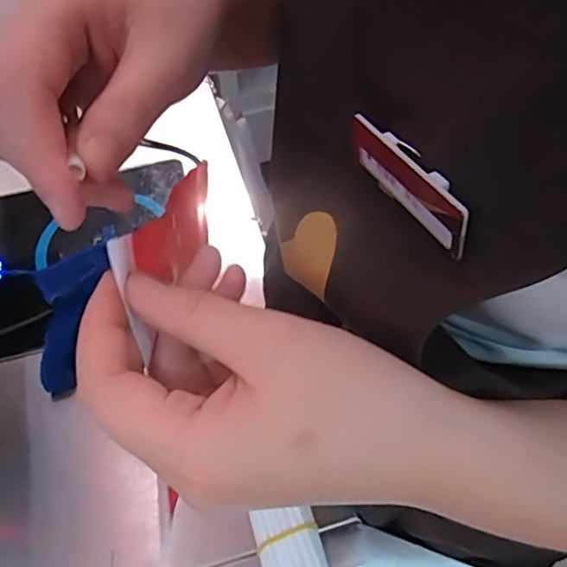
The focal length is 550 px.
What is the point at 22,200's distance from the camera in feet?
1.971

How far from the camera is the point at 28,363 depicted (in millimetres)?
494

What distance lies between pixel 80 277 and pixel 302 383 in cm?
40.3

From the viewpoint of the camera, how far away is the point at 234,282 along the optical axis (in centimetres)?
20.0

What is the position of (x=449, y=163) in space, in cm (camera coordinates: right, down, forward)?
(5.8, -4.2, 19.4)

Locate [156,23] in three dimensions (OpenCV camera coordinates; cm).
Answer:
(-4.5, -9.2, 19.5)

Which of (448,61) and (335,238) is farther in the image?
(335,238)

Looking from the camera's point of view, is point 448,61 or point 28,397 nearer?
point 448,61

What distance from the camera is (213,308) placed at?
175mm

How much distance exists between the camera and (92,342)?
0.555 feet

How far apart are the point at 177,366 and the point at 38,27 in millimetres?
118

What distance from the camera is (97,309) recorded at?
17.5 cm

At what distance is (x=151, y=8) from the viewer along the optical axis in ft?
0.644

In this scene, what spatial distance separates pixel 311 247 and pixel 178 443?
12.8 cm

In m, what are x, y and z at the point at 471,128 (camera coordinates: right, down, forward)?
(0.064, -0.053, 0.189)

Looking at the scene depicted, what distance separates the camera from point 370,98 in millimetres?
240

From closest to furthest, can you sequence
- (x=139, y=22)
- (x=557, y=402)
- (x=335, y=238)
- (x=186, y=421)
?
(x=186, y=421) < (x=139, y=22) < (x=557, y=402) < (x=335, y=238)

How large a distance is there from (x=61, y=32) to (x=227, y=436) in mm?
135

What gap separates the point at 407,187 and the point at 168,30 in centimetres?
10.4

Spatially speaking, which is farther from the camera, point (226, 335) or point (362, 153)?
point (362, 153)

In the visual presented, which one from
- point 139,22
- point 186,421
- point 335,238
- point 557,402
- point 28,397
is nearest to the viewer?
point 186,421

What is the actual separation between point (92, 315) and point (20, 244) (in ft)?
1.446

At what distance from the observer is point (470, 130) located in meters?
0.189
